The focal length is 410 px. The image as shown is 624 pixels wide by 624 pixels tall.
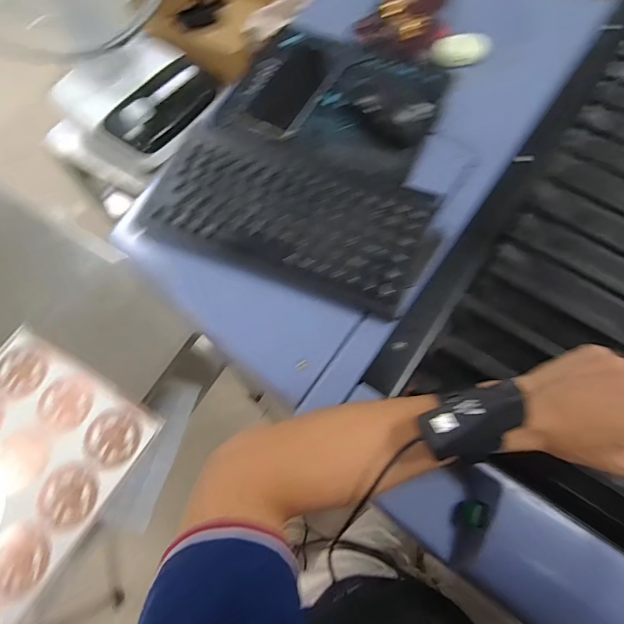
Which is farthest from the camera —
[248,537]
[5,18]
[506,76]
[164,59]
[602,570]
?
[164,59]

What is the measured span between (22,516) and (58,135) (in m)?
0.753

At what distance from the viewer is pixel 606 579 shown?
334 millimetres

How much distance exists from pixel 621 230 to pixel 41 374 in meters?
0.863

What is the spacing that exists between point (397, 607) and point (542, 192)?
47.7 cm

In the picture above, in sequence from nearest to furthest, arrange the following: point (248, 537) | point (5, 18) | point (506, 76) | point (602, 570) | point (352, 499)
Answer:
point (248, 537)
point (352, 499)
point (602, 570)
point (506, 76)
point (5, 18)

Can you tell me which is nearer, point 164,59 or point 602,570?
point 602,570

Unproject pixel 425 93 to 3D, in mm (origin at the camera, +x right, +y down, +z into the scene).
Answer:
(142, -273, 519)

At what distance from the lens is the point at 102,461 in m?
0.628

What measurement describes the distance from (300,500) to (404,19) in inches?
24.97

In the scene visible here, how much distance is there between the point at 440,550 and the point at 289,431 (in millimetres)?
174

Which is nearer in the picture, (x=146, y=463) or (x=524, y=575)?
(x=524, y=575)

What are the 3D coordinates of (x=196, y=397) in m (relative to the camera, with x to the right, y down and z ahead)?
(-0.253, 0.187, 0.887)

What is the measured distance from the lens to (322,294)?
40.2 centimetres

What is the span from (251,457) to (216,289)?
0.167 meters

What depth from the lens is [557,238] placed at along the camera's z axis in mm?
437

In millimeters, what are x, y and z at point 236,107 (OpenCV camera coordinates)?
(-94, -255, 517)

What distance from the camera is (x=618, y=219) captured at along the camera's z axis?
448 mm

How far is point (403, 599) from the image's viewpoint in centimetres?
42.7

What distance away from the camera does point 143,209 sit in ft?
1.458

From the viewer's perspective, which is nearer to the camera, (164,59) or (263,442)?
(263,442)

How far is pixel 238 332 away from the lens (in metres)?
0.386

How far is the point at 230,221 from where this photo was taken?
43.2cm
